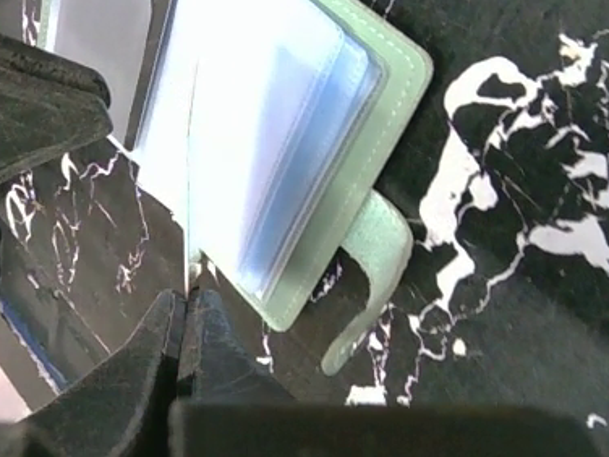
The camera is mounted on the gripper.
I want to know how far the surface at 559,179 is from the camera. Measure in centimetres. About 15.7 cm.
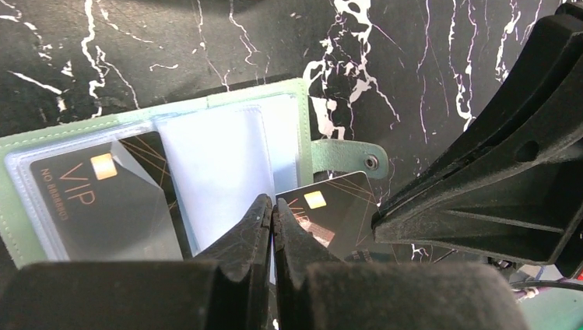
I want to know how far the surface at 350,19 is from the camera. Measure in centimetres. About 20.4 cm.
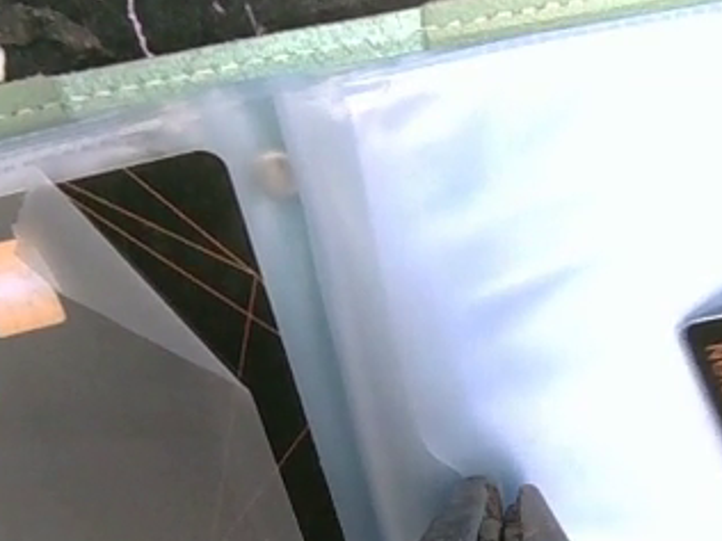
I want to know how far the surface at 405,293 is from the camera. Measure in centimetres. About 13.5 cm.
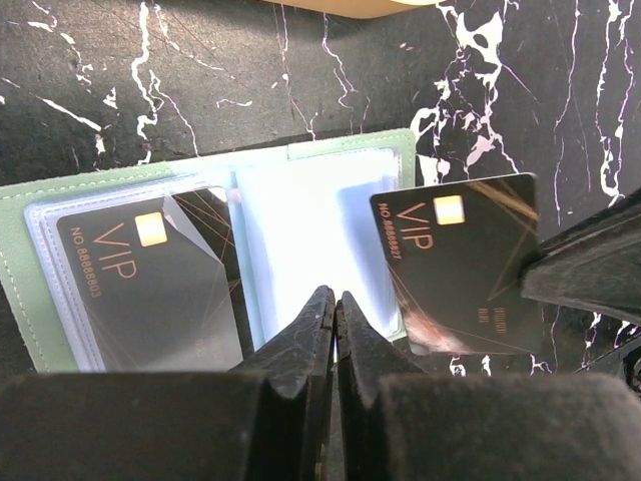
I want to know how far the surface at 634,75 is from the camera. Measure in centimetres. About 24.6 cm.
